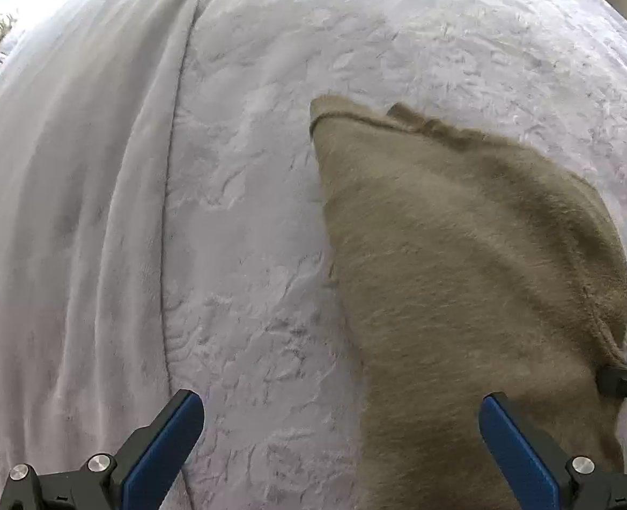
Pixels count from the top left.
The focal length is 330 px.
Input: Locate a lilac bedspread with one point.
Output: x=256, y=157
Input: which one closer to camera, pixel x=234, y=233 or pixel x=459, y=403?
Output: pixel x=459, y=403
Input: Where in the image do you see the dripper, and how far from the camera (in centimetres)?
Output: not in view
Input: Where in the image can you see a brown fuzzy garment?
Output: x=464, y=274
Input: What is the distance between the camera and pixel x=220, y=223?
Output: approximately 23.9 cm
